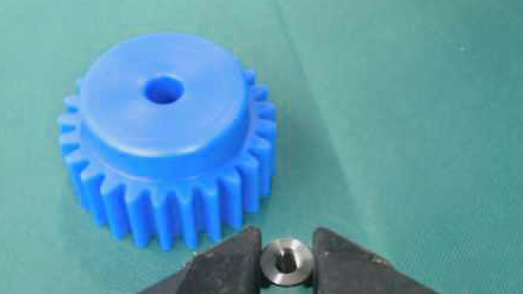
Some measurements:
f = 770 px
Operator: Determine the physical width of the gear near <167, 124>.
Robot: ~7.8 cm
